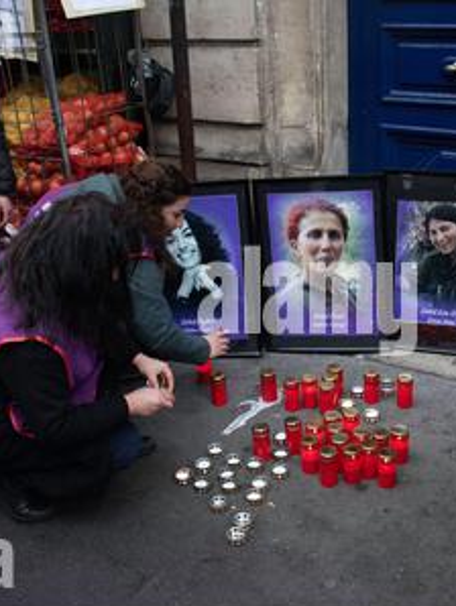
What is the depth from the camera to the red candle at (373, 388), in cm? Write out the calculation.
Edges: (372, 371), (371, 404)
Real size across the line of sight ≈ 15.7 cm
Size in pixels = √((372 − 371)² + (404 − 371)²) = 33 px
Focal length ≈ 780 px
Depth = focal length × real size / size in pixels = 780 × 15.7 / 33 = 371.1 cm
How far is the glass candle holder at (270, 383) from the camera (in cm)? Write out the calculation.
Edges: (267, 368), (270, 402)
Real size across the line of sight ≈ 16.4 cm
Size in pixels = √((270 − 267)² + (402 − 368)²) = 34 px
Depth = focal length × real size / size in pixels = 780 × 16.4 / 34 = 376.2 cm
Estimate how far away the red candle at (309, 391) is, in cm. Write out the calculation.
Edges: (309, 374), (309, 409)
Real size across the line of sight ≈ 16.1 cm
Size in pixels = 409 − 374 = 35 px
Depth = focal length × real size / size in pixels = 780 × 16.1 / 35 = 358.8 cm
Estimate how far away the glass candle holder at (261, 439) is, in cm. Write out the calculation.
Edges: (261, 423), (261, 460)
Real size across the line of sight ≈ 15.8 cm
Size in pixels = 460 − 423 = 37 px
Depth = focal length × real size / size in pixels = 780 × 15.8 / 37 = 333.1 cm
